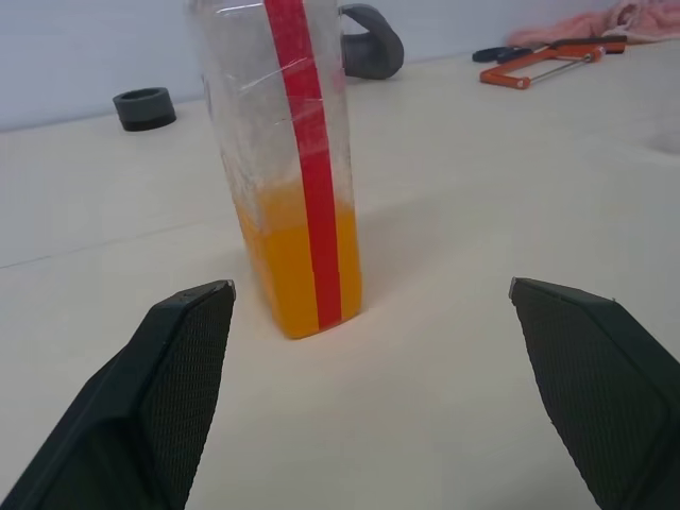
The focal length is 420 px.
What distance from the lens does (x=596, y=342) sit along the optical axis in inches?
2.84

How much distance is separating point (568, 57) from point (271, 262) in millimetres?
616

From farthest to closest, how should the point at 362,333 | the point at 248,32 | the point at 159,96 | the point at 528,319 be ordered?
the point at 159,96 → the point at 362,333 → the point at 248,32 → the point at 528,319

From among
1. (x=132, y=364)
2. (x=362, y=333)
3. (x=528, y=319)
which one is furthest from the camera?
(x=362, y=333)

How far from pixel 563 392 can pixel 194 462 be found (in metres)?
0.07

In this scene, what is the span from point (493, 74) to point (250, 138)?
0.47m

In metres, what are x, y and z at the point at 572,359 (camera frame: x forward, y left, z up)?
(0.079, -0.044, -0.019)

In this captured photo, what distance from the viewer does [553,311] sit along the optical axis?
0.284 ft

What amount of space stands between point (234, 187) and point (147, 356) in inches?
4.74

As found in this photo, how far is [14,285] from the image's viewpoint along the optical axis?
25.1cm

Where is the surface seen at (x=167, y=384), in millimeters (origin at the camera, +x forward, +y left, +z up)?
(65, 27, -20)

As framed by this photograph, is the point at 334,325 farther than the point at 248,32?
Yes

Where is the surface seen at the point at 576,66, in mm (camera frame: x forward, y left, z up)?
(557, -316, 259)

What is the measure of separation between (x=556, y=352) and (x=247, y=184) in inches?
4.70

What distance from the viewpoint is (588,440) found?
0.07 meters

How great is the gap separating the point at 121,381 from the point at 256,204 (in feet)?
0.36

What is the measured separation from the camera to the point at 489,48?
25.55 inches

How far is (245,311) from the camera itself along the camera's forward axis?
0.21 meters

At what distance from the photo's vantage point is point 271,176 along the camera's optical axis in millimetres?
157

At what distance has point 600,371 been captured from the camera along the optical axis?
0.231 ft

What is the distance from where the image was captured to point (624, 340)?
0.223 ft

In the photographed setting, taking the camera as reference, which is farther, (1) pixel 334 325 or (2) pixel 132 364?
(1) pixel 334 325

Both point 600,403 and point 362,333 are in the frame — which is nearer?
point 600,403
